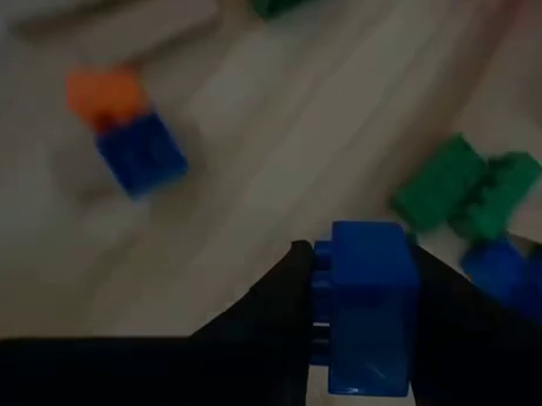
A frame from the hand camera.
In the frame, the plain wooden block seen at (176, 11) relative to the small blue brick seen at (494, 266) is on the left.
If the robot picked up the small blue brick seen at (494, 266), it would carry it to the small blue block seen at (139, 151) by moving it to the left in the frame.
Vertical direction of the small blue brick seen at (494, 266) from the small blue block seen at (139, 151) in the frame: down
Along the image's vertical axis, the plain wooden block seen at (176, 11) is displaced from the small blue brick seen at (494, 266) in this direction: up.
